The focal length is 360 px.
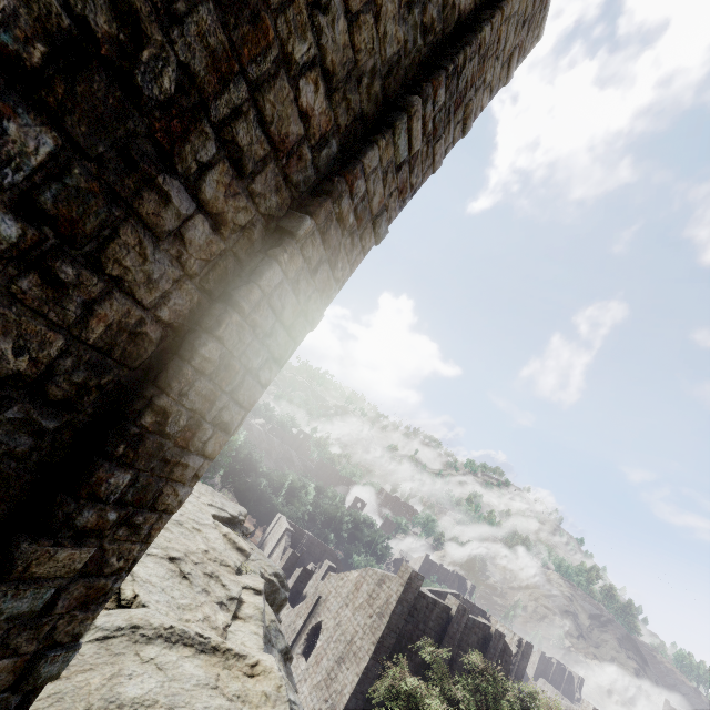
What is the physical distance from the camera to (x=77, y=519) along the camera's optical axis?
289cm

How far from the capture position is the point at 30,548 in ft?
8.72

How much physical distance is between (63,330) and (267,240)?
1999mm

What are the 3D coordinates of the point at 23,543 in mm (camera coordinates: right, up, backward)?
(-2487, -1412, -2666)

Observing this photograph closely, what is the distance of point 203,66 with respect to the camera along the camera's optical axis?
257 centimetres

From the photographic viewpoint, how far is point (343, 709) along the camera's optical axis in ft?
74.0

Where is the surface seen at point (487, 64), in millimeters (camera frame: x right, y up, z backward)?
(2101, 4597, -5625)

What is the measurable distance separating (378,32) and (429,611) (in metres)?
31.8

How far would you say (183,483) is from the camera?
381cm

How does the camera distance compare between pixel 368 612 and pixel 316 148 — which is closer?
pixel 316 148

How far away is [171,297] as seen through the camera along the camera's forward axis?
3.11 m

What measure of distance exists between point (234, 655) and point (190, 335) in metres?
5.87

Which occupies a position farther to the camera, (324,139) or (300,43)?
(324,139)

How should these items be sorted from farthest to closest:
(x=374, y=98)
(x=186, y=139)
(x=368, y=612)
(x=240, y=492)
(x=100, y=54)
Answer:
1. (x=240, y=492)
2. (x=368, y=612)
3. (x=374, y=98)
4. (x=186, y=139)
5. (x=100, y=54)

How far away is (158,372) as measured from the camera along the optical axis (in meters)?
3.22

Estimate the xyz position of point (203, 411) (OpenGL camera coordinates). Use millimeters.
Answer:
(-1543, -571, -3617)

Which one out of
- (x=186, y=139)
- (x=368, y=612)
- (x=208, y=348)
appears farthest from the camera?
(x=368, y=612)

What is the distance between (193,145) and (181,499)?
136 inches

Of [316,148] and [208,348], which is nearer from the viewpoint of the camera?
[208,348]

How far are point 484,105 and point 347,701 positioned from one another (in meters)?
31.4

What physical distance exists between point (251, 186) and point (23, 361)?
226 cm

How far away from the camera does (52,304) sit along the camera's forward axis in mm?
2395

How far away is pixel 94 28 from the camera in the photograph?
2021mm
